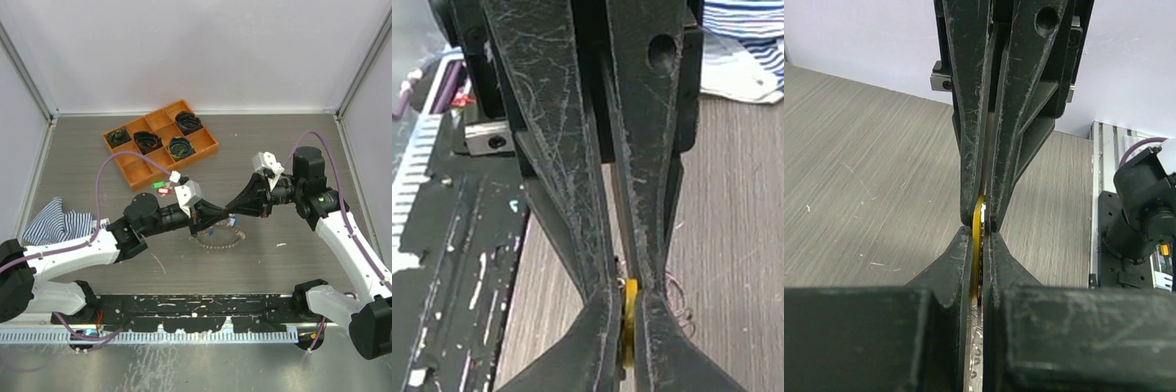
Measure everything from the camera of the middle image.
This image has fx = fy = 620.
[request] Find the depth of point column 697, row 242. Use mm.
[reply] ~465 mm
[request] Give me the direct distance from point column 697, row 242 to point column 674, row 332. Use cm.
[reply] ~36.3 cm
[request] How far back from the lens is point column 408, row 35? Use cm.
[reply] ~69.8 cm
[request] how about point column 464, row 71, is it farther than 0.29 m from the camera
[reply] Yep
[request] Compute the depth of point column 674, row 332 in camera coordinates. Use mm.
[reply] ~109 mm
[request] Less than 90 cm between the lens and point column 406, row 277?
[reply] Yep
